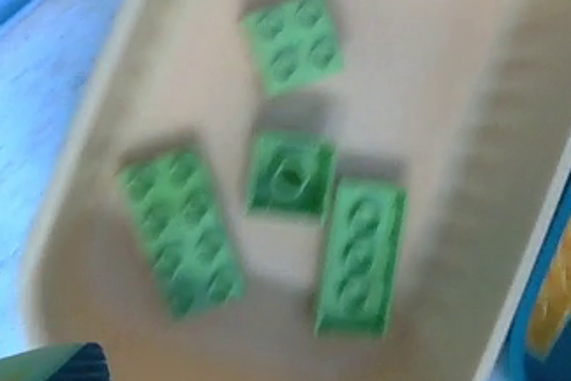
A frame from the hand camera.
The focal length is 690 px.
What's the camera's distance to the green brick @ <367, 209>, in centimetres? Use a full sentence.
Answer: The estimated depth of the green brick @ <367, 209> from the camera is 29 centimetres.
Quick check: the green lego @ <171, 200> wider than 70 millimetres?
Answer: No.
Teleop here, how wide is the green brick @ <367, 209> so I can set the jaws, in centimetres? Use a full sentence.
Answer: From the image, the width of the green brick @ <367, 209> is estimated at 3 centimetres.
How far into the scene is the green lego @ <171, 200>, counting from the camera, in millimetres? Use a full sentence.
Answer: Looking through the camera, the green lego @ <171, 200> is about 264 millimetres away.
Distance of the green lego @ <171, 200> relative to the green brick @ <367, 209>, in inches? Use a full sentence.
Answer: The vector from the green brick @ <367, 209> to the green lego @ <171, 200> has a length of 3 inches.
